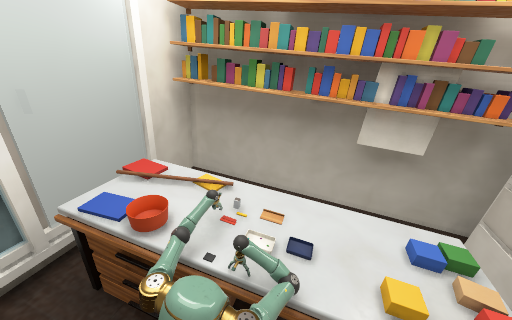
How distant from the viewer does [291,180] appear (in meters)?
2.949

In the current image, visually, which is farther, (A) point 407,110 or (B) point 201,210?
(A) point 407,110

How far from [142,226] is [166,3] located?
2.359 m

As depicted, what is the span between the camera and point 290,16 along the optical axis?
222.6 cm

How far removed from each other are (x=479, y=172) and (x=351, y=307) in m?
2.379

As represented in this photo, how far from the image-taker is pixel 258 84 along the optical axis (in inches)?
87.82

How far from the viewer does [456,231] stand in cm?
247.8

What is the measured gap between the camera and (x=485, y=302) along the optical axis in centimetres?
87.1

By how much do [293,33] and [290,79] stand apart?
400 mm

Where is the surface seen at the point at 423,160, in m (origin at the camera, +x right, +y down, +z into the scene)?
(1.834, 0.005, 2.317)

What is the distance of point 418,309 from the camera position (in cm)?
80.6

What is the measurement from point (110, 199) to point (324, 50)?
2.078 meters

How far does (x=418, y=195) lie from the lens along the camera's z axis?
8.100ft

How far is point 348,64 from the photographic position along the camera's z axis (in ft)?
7.265

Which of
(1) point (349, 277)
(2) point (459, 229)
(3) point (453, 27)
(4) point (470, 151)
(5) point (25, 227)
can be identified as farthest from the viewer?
(2) point (459, 229)

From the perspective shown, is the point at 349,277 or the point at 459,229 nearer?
the point at 349,277

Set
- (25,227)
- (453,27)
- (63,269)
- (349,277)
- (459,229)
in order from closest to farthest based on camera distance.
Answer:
(349,277) → (25,227) → (63,269) → (453,27) → (459,229)

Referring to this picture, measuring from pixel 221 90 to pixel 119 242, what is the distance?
217.2 centimetres

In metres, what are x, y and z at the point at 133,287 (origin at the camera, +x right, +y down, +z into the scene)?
(-0.731, 0.761, 1.263)

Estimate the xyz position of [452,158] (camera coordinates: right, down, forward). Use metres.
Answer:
(2.062, -0.016, 2.220)

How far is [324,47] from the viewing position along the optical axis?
6.358ft

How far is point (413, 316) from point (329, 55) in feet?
5.930
